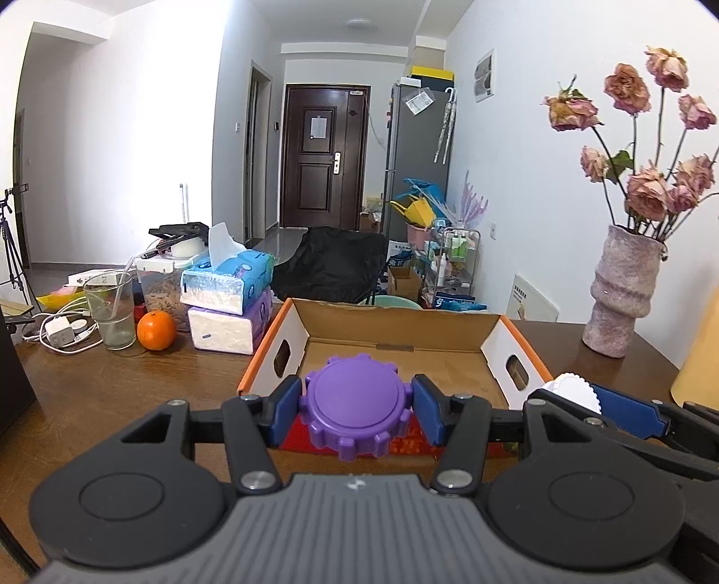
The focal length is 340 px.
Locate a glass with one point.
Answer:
[112, 310]

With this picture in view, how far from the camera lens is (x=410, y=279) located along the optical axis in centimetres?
241.7

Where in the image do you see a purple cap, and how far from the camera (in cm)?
[358,411], 13.4 cm

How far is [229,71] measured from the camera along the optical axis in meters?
2.23

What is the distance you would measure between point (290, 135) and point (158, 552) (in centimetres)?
482.7

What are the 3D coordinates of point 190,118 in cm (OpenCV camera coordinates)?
(-133.4, -144.5, 216.1)

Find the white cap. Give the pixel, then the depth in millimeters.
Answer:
(577, 393), 141 millimeters

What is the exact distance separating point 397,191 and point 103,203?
277.2 centimetres

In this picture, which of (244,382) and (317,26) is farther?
(317,26)

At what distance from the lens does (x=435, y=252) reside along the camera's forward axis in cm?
218.6

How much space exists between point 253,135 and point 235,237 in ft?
4.20

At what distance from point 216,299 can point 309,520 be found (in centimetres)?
42.3

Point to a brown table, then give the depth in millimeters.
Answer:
(112, 395), 332 millimeters

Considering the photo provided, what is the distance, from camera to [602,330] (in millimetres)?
508

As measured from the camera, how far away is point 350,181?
4430mm

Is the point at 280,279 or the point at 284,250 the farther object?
the point at 284,250

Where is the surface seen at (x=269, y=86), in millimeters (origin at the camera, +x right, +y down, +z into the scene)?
(-1060, -2569, 3362)

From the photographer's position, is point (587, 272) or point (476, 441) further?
point (587, 272)

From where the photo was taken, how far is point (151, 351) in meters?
0.43

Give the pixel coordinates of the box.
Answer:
[400,355]

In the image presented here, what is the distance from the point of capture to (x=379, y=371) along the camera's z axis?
14.9 cm

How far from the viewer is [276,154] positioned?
13.404 feet
